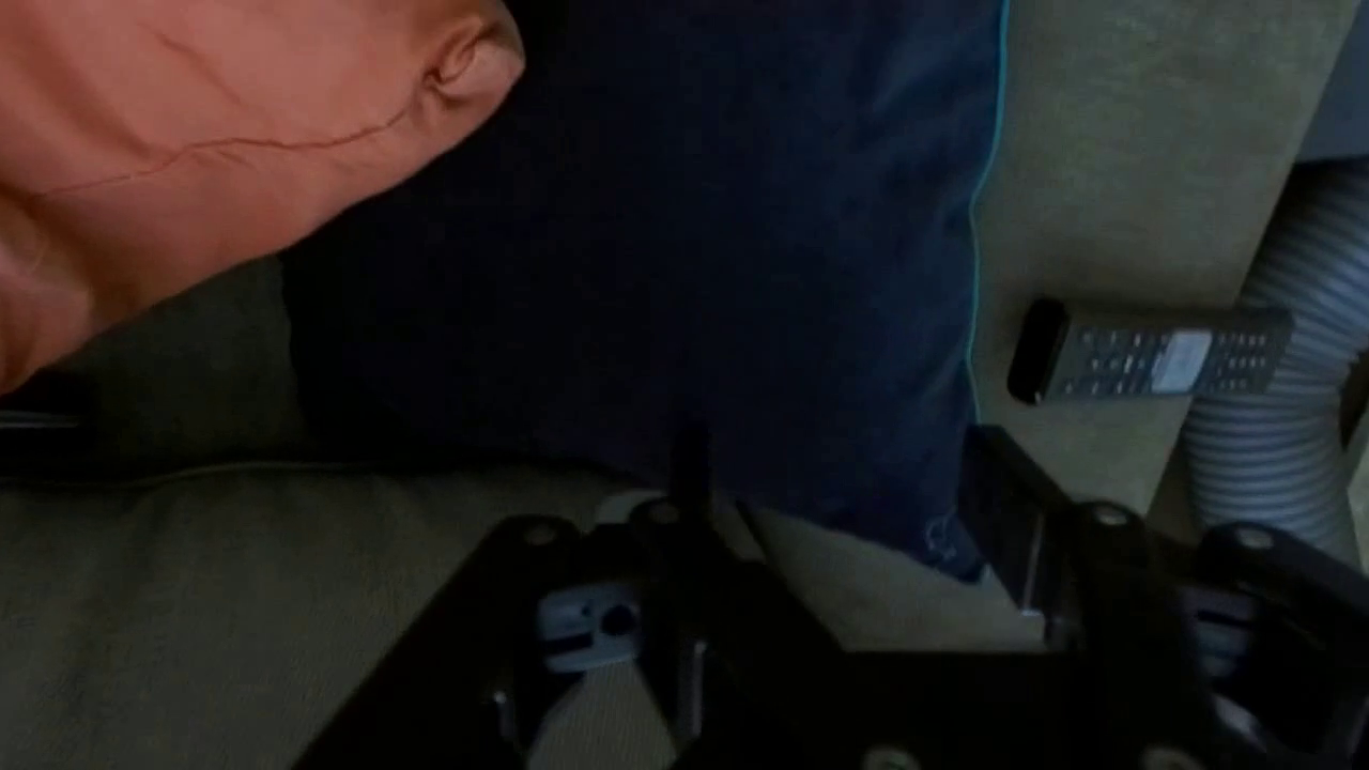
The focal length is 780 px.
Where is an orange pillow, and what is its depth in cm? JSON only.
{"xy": [211, 119], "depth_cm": 27.0}
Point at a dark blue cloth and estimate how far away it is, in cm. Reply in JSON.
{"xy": [672, 258], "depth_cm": 35.5}
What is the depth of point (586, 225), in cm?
35.6
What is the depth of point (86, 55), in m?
0.255
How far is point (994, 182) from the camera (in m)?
0.398
